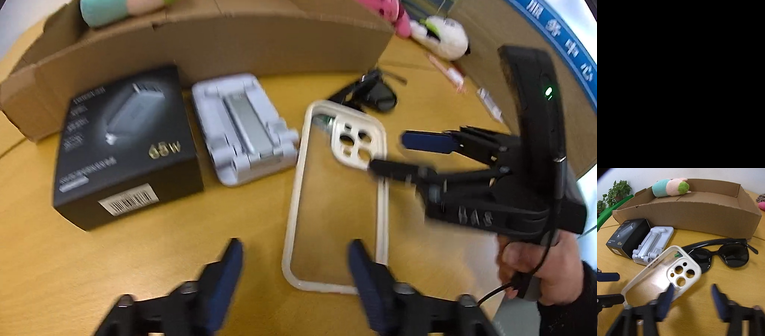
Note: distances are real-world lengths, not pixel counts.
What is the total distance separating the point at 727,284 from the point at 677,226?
0.156 metres

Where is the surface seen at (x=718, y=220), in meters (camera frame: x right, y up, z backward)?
(0.067, 0.060, -0.150)

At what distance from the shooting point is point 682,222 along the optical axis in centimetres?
18.3

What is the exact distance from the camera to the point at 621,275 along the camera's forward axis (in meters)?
0.166

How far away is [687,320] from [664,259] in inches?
4.49

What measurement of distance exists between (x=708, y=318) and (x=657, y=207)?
0.211 metres

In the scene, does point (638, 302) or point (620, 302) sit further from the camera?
point (638, 302)

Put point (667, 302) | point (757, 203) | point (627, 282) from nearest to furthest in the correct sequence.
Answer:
point (667, 302), point (627, 282), point (757, 203)

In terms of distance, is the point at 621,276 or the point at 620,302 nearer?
the point at 620,302

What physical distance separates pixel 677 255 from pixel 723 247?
0.279ft

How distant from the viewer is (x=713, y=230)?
176 mm

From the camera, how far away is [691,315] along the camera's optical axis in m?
0.105

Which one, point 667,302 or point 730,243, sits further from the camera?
point 730,243

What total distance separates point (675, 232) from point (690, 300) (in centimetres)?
15.1

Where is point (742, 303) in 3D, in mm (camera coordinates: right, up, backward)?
(94, -78, -98)

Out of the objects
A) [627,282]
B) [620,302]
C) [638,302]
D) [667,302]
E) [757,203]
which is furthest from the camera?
[757,203]

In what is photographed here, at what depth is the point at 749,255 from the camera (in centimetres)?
13.2

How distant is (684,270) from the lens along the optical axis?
0.444 ft

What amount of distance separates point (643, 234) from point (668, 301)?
0.563 feet

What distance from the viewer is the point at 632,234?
0.177 metres

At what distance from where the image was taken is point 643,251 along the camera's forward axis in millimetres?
165

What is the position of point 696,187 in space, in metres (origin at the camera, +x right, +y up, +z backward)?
(0.064, 0.337, -0.370)

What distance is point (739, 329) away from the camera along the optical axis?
3.3 centimetres
